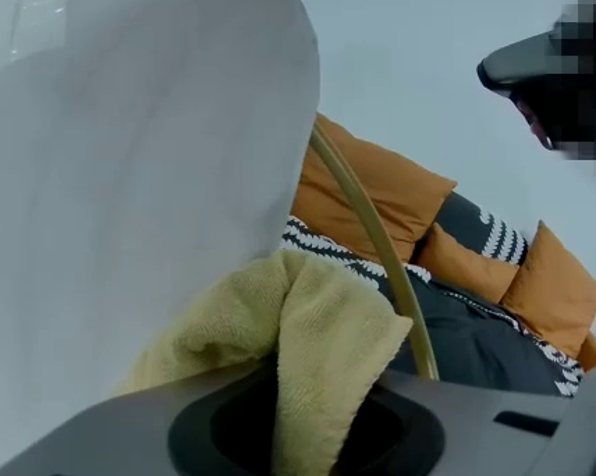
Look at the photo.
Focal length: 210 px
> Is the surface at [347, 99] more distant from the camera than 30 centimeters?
Yes
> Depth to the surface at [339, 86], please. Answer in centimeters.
Around 68.5 centimeters
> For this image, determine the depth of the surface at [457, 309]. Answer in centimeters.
Around 47.3 centimeters
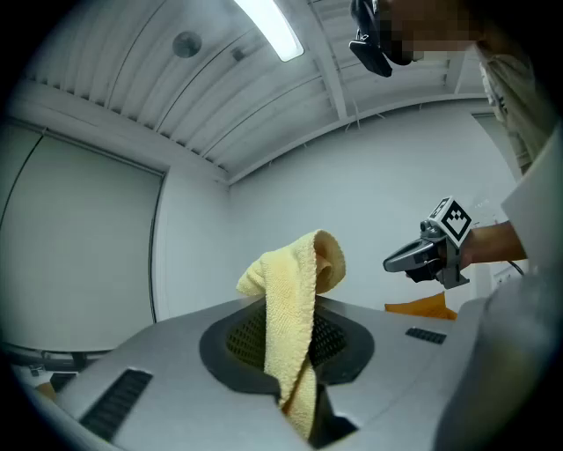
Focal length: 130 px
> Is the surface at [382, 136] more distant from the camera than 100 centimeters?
Yes
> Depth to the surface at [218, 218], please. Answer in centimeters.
Around 189.7 centimeters
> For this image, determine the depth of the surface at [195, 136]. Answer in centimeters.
Around 145.3 centimeters
